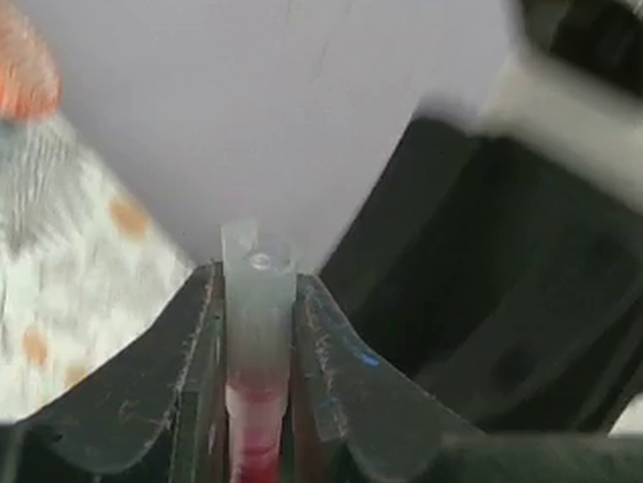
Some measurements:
<question>How far away from the viewer does the spot at [274, 104] sit? (in centimetres) Answer in JSON.</question>
<answer>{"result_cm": 64.4}</answer>
<question>The spot at [181, 214] and the spot at [209, 70]: distance? (in centimetres) Answer in JSON.</question>
<answer>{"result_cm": 13.6}</answer>
<question>How far do you reckon the spot at [453, 94] is from the spot at [621, 53]? (in centimetres) Answer in JSON.</question>
<answer>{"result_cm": 44.4}</answer>
<question>Of the spot at [209, 70] and the spot at [140, 425], which lies nearer to the camera? Answer in JSON.</question>
<answer>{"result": "spot at [140, 425]"}</answer>
